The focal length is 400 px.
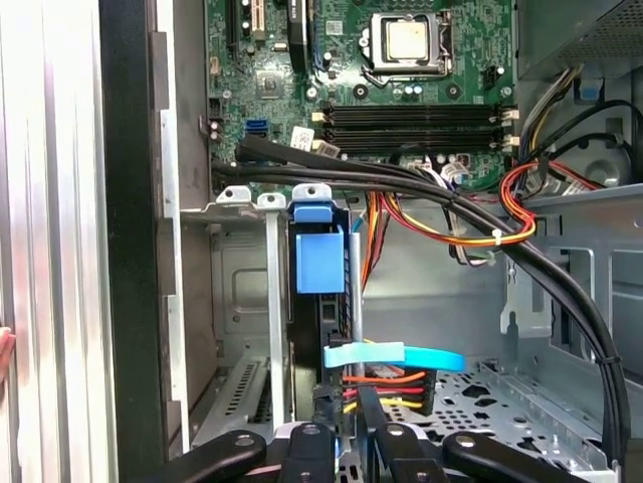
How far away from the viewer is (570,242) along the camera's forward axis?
0.850 ft

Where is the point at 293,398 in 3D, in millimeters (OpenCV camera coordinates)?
(-13, 70, 182)

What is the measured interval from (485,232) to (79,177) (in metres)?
0.316

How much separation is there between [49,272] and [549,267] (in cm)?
36.9

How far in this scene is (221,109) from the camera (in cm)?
30.6

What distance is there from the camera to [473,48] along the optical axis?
0.318 m

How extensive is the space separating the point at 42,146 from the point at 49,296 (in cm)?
12.3

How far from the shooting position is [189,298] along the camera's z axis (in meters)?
0.255

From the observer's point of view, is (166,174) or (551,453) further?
(551,453)

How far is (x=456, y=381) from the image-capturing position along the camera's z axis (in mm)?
314

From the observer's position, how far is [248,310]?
1.079ft

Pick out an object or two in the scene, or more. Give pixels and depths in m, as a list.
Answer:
- disk [323,313]: 0.181 m

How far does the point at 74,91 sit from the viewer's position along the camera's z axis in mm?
323

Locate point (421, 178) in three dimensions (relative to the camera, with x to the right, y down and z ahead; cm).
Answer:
(6.6, -4.5, 26.3)

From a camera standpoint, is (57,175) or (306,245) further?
(57,175)

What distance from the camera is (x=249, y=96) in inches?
12.27

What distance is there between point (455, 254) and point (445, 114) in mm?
115

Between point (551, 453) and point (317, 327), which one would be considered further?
point (551, 453)
